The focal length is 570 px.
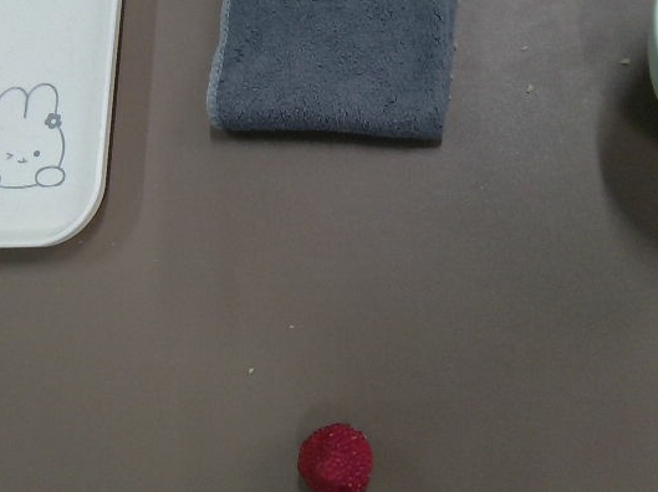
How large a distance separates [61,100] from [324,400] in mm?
226

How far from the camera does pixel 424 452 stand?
261 mm

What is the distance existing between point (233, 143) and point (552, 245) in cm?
16.9

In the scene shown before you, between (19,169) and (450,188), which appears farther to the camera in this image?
(19,169)

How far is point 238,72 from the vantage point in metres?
0.30

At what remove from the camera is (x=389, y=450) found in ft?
0.87

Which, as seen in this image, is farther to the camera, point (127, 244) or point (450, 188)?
point (127, 244)

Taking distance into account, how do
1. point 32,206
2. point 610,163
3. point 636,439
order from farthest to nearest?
point 32,206 > point 610,163 > point 636,439

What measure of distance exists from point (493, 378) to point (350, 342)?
67 millimetres

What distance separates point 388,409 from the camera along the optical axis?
267 millimetres

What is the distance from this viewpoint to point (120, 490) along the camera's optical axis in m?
0.28

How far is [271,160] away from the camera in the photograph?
0.30 meters

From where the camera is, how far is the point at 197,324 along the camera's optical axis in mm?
291

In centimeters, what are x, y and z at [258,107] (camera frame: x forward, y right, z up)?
(29.0, -3.6, 7.0)

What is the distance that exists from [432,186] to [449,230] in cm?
2.3

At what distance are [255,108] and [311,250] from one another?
0.254ft

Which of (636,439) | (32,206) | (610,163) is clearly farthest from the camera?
(32,206)

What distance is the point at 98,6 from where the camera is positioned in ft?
1.10

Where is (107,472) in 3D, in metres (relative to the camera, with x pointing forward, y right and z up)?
(0.285, -0.109, -0.111)

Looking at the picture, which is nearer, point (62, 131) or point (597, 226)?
point (597, 226)

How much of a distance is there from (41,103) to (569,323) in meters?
0.31

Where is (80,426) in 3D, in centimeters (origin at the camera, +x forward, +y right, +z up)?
(29.2, -12.5, -9.1)

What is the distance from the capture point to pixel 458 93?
0.950 feet
